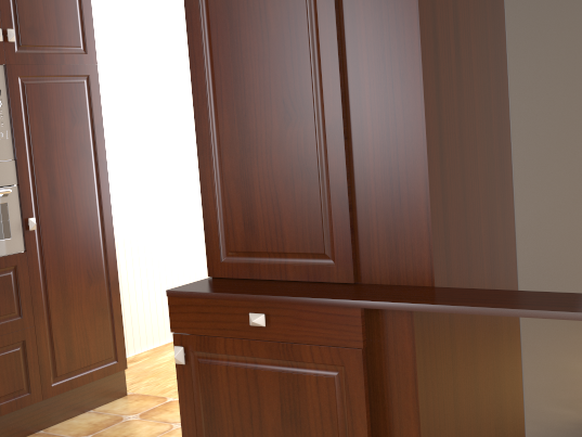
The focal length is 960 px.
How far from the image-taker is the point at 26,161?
13.2 feet

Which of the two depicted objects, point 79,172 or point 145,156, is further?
point 145,156

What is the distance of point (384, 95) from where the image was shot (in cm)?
244

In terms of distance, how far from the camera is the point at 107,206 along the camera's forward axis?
4400 mm

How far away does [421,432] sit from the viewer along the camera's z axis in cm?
237

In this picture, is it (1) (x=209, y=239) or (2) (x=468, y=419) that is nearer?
(2) (x=468, y=419)

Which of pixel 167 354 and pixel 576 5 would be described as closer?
pixel 576 5

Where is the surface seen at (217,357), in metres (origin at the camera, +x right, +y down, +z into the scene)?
(-0.20, 0.38, 2.64)

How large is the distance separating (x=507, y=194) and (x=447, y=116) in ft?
1.52

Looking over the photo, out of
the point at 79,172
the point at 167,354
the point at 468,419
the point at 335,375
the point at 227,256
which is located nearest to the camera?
the point at 335,375

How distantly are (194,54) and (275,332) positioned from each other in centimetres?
83

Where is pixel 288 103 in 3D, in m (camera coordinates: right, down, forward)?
(0.00, -0.31, 2.58)

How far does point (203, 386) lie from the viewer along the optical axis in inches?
105

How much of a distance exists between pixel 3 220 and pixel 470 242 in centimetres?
212

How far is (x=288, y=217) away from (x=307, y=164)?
161 millimetres

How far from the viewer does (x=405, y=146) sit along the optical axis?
7.95 ft

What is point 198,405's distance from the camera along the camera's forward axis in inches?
106

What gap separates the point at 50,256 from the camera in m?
4.13

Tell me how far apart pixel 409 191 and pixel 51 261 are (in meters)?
2.16

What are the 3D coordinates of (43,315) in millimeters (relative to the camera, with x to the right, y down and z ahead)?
(-1036, 406, 4102)

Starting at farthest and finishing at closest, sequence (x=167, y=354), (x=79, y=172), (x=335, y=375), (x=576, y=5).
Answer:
(x=167, y=354) → (x=79, y=172) → (x=576, y=5) → (x=335, y=375)

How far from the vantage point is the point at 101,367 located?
4376mm

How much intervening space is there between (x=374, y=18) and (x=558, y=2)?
42.3 inches
